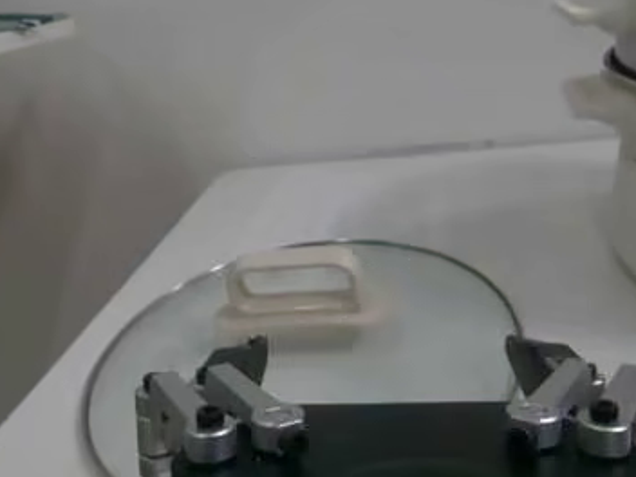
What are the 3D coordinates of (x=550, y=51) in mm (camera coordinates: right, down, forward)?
(265, -213, 649)

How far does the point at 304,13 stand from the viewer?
26.76 inches

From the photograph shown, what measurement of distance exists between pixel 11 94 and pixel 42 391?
52.7 cm

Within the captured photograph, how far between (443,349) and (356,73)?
0.42 meters

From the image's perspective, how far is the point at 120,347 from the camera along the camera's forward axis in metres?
0.43

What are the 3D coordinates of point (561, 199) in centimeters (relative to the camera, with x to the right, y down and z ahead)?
(23.4, -3.7, 55.4)

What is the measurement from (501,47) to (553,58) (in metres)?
0.06

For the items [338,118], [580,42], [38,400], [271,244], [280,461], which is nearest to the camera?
[280,461]

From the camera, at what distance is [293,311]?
38.7 cm

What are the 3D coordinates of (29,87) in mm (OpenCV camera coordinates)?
(-372, -196, 782)

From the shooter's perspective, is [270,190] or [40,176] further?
[40,176]

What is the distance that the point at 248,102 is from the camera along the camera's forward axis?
740 mm

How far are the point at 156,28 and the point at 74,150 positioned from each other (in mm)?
210

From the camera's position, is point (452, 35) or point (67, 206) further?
point (67, 206)

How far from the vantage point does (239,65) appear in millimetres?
721

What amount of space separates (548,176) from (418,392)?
1.151 ft

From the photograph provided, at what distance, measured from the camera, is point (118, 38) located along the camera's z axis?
733 mm

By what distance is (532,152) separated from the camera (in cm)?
67.3

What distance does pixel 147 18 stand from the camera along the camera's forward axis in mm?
715

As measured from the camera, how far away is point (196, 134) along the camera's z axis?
30.40 inches

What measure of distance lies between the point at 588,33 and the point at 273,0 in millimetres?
360

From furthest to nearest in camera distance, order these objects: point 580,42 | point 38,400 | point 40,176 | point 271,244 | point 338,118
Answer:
point 40,176 > point 338,118 > point 580,42 > point 271,244 > point 38,400

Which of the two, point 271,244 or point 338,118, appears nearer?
point 271,244
